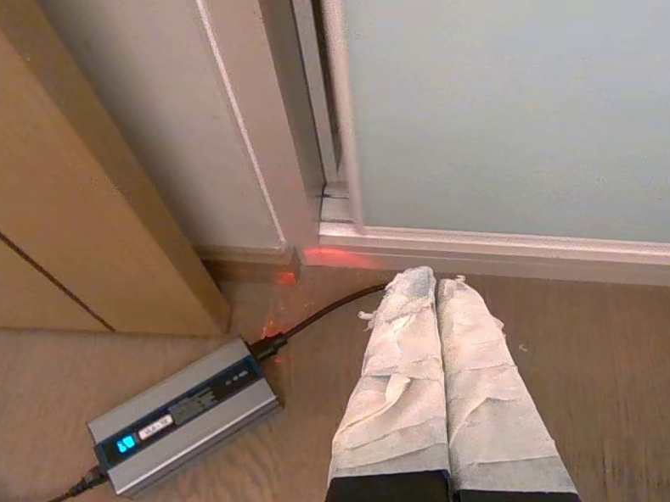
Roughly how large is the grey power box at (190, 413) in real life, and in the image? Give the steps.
True size ≈ 21.2 cm
Edge pixels: (100, 465), (262, 373)
Size in pixels = √((262 - 100)² + (465 - 373)²) = 186 px
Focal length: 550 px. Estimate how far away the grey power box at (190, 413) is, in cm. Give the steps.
Depth = focal length · true size / size in pixels = 550 · 21.2 / 186 = 62.7 cm
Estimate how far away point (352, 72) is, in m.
0.504
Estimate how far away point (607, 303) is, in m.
0.768
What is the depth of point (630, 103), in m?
0.511
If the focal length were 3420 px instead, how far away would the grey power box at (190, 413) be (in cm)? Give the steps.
Depth = focal length · true size / size in pixels = 3420 · 21.2 / 186 = 389.8 cm
